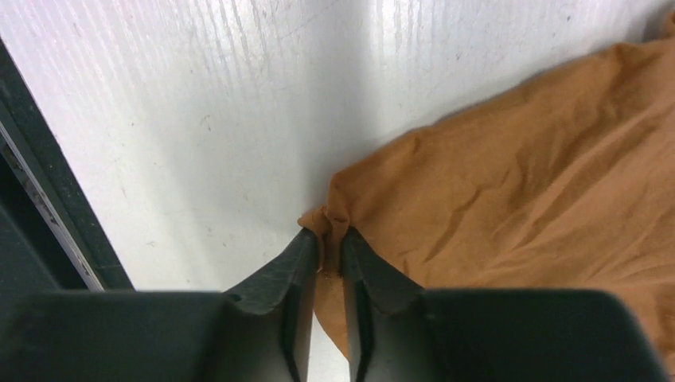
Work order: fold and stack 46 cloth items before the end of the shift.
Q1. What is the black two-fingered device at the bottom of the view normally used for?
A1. It is used to grasp and hold objects so they can be picked up or moved.

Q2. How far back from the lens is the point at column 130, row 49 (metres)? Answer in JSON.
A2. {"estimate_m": 0.113}

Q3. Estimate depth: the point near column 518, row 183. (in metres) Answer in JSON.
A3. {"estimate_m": 0.136}

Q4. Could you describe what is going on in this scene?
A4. A black two-fingered gripper is at the edge of a wrinkled brown cloth, with a bunched bit of the fabric between its fingertips. The cloth lies on a plain whitish surface, and a dark edge with a thin light strip runs along the left side.

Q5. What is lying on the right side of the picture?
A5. A piece of brown fabric

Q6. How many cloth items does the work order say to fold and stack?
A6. 46 cloth items

